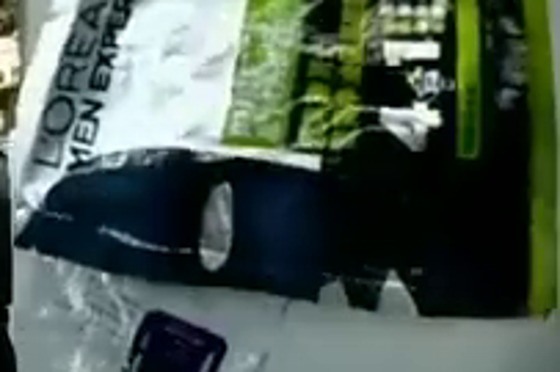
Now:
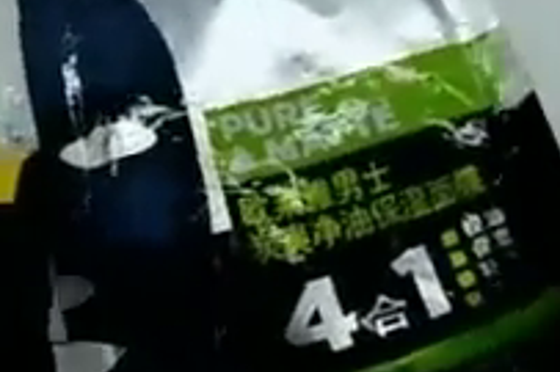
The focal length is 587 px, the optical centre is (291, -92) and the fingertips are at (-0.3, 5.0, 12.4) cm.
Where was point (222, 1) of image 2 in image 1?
[134, 92]
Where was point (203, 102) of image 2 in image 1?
[212, 139]
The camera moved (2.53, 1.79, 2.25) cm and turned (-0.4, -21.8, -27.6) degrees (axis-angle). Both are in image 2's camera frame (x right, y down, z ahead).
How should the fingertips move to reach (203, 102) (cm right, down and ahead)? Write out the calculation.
Same point in image 1: (212, 139)
Lens distortion: too large to triangulate
Depth by eye ≈ 12.8 cm
Right of the camera ≈ -2.0 cm
Down from the camera ≈ 4.4 cm
From the fingertips = (right, down, depth) − fingertips = (-2.0, 4.4, 12.8) − (-0.3, 5.0, 12.4) = (-1.7, -0.6, 0.4) cm
Between the fingers? yes
